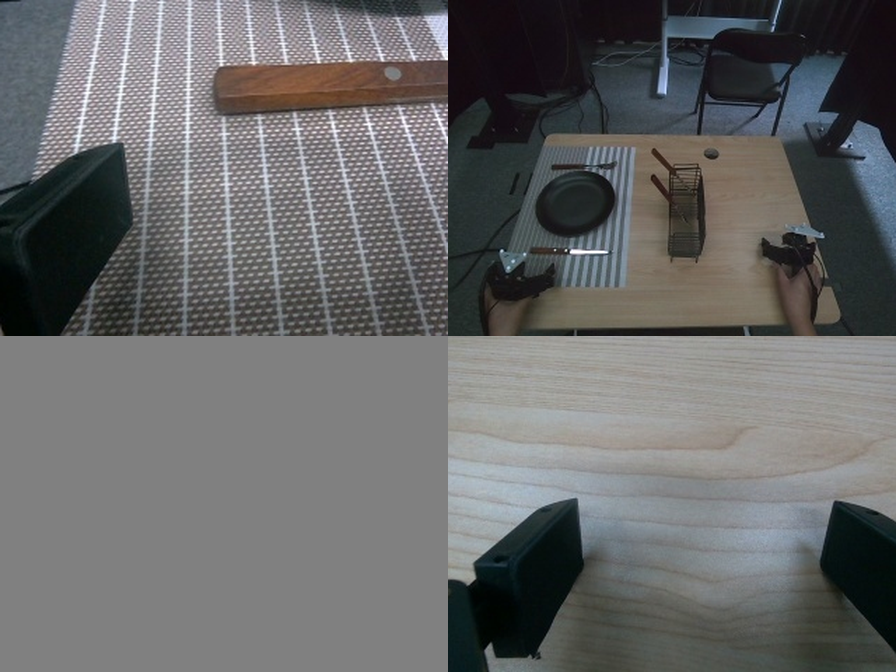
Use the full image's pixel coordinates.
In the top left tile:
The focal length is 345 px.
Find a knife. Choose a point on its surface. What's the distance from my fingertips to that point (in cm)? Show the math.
Where the fingertips would meet: pixel (295, 168), depth ≈ 11.4 cm
Knife: pixel (355, 88), depth ≈ 11.8 cm
Ahead = object depth - fingertip depth = 11.8 - 11.4 = 0.4 cm
Right of the fingertips ≈ 2.1 cm
Down from the fingertips ≈ -2.7 cm
Straight-line distance = √(ahead² + right² + down²) = √(0.4² + 2.1² + (-2.7)²) = 3.4 cm
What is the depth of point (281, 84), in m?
0.117
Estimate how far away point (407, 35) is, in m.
0.145
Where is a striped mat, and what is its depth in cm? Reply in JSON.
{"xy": [287, 218], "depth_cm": 10.6}
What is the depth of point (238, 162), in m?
0.115
